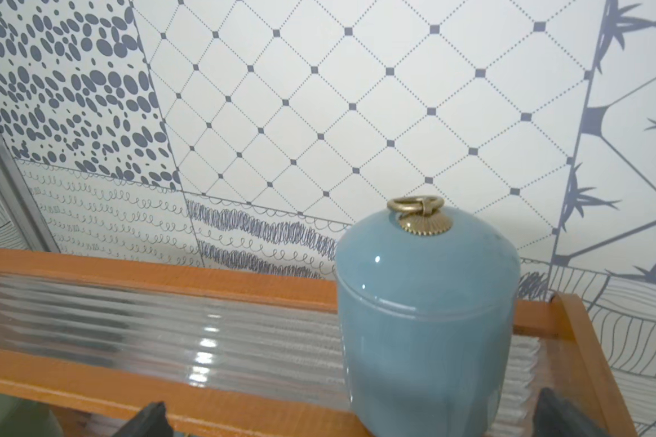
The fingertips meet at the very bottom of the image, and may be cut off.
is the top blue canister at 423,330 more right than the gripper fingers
yep
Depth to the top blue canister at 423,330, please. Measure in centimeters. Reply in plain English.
The depth at the top blue canister at 423,330 is 13.0 centimetres.
